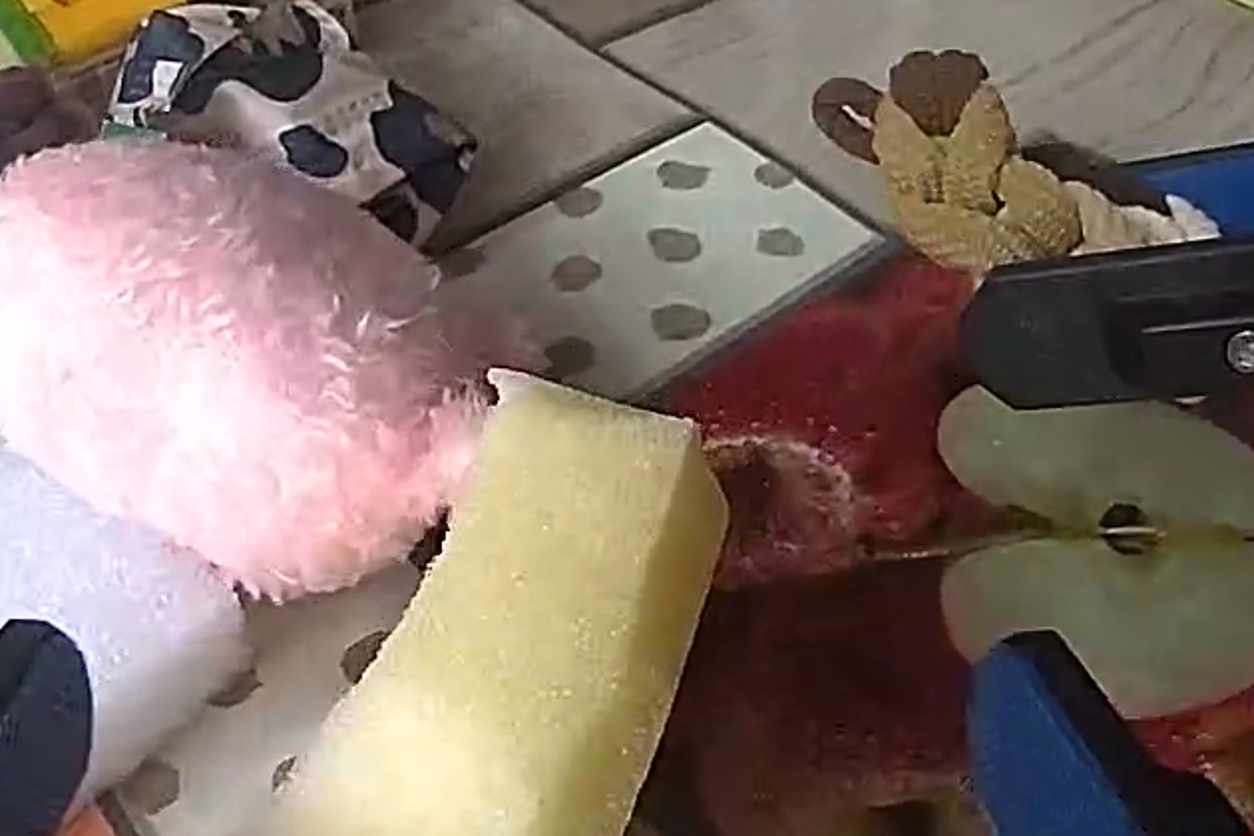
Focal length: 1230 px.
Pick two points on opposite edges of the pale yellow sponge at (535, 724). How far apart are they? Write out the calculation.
True span ≈ 2.9 cm
Edge pixels: (388, 639), (639, 785)
Span in the image = √((639 − 388)² + (785 − 639)²) = 290 px
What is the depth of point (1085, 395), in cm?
14.1
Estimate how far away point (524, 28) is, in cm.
26.9
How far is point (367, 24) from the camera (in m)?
0.272
